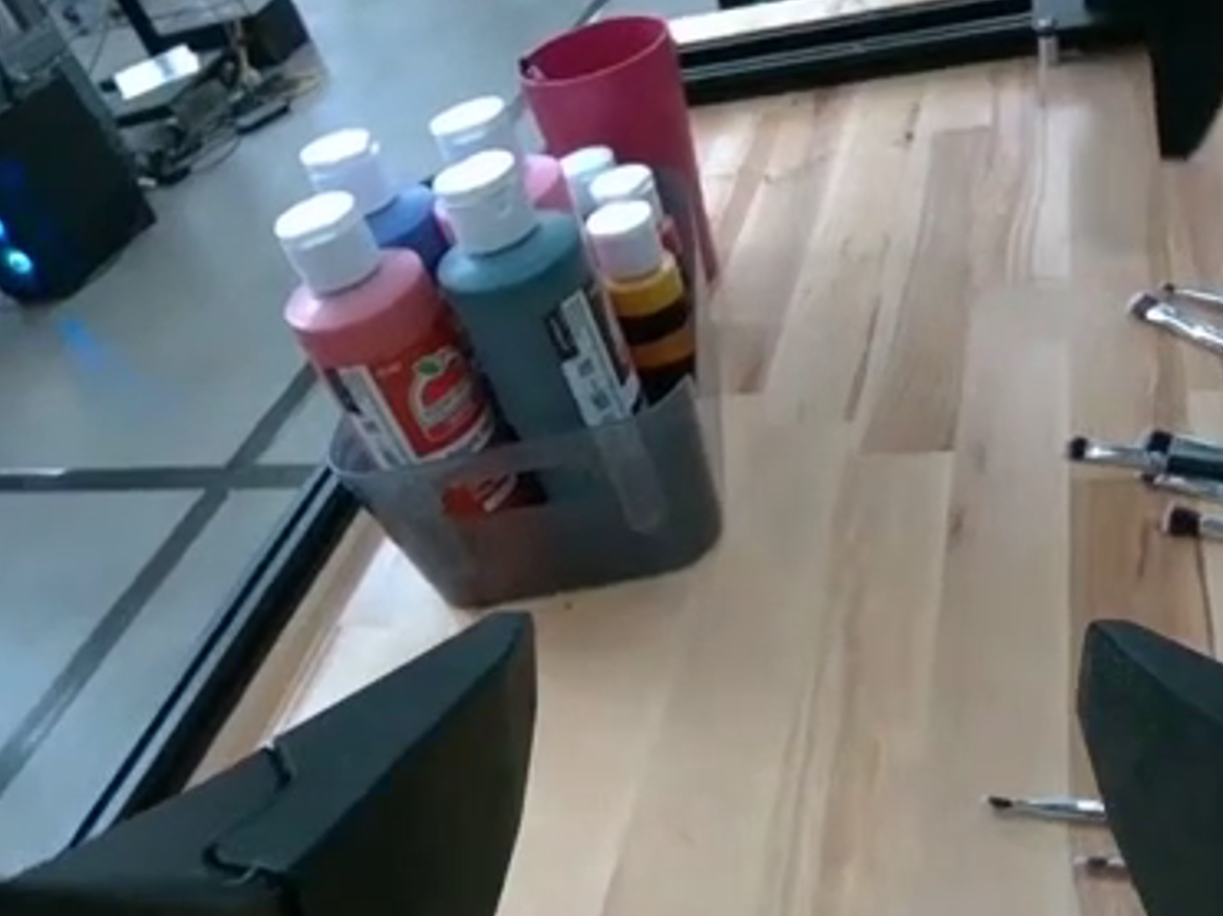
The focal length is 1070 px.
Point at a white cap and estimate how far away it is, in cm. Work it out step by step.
Position in the image: (324, 232)
Endpoints: (306, 200), (349, 285)
Apparent size = √((349 - 306)² + (285 - 200)²) = 95 px
Actual size ≈ 3.2 cm
Depth = focal length · actual size / apparent size = 1070 · 3.2 / 95 = 36.0 cm
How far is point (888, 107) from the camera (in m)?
0.681
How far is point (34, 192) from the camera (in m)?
3.056
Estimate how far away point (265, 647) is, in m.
0.450
